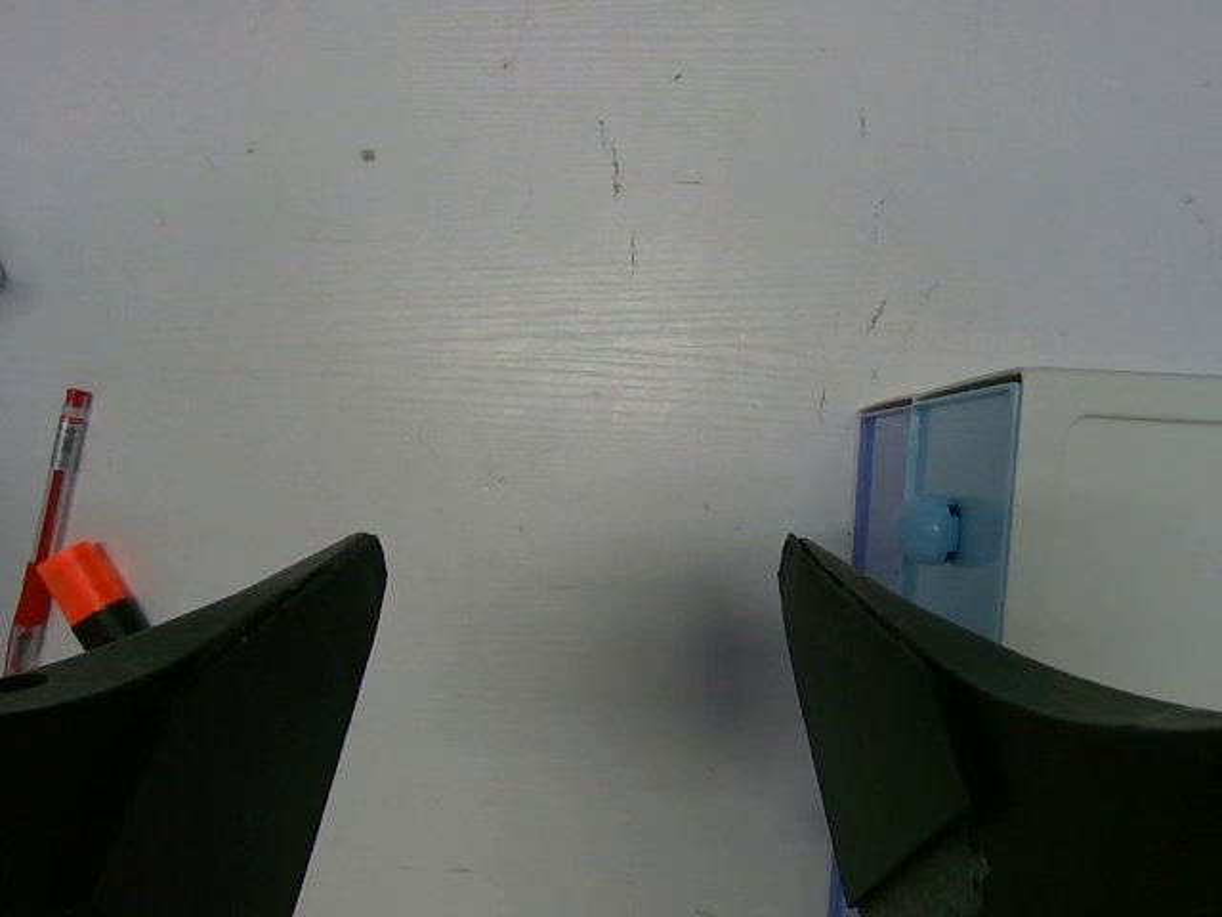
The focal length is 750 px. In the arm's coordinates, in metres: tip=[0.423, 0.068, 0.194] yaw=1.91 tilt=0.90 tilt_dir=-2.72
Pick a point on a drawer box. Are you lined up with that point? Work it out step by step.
Drawer box: at (1127, 518)
Where the gripper would land if lowered straight down: (640, 513)
Error right in the image ≈ 0.114 m
Error up in the image ≈ 0.007 m
Image right, in the arm's axes = (cos(yaw), sin(yaw)) = (cos(1.91), sin(1.91)) = (-0.333, 0.943)
Image up, in the arm's axes = (-sin(yaw), cos(yaw)) = (-0.943, -0.333)
Move = error right × image right + error up × image up = 0.114 × (-0.333, 0.943) + 0.007 × (-0.943, -0.333) = (-0.045, 0.105) m
Target = tip + move = (0.423, 0.068) + (-0.045, 0.105) = (0.378, 0.173) m
Distance to move = √((-0.045)² + 0.105²) = 0.114 m
Lined up (within 0.02 m)? 0.114 ≥ 0.02, so no
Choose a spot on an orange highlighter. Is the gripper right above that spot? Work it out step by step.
Orange highlighter: at (94, 591)
Where the gripper would land if lowered straight down: (640, 513)
Error right in the image ≈ -0.248 m
Error up in the image ≈ -0.039 m
Image right, in the arm's axes = (cos(yaw), sin(yaw)) = (cos(1.91), sin(1.91)) = (-0.333, 0.943)
Image up, in the arm's axes = (-sin(yaw), cos(yaw)) = (-0.943, -0.333)
Move = error right × image right + error up × image up = -0.248 × (-0.333, 0.943) + (-0.039) × (-0.943, -0.333) = (0.119, -0.221) m
Target = tip + move = (0.423, 0.068) + (0.119, -0.221) = (0.542, -0.153) m
Distance to move = √(0.119² + (-0.221)²) = 0.251 m
Lined up (within 0.02 m)? 0.251 ≥ 0.02, so no
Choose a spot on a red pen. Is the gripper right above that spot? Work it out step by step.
Red pen: at (48, 497)
Where the gripper would land if lowered straight down: (640, 513)
Error right in the image ≈ -0.281 m
Error up in the image ≈ 0.004 m
Image right, in the arm's axes = (cos(yaw), sin(yaw)) = (cos(1.91), sin(1.91)) = (-0.333, 0.943)
Image up, in the arm's axes = (-sin(yaw), cos(yaw)) = (-0.943, -0.333)
Move = error right × image right + error up × image up = -0.281 × (-0.333, 0.943) + 0.004 × (-0.943, -0.333) = (0.090, -0.266) m
Target = tip + move = (0.423, 0.068) + (0.090, -0.266) = (0.513, -0.198) m
Distance to move = √(0.090² + (-0.266)²) = 0.281 m
Lined up (within 0.02 m)? 0.281 ≥ 0.02, so no
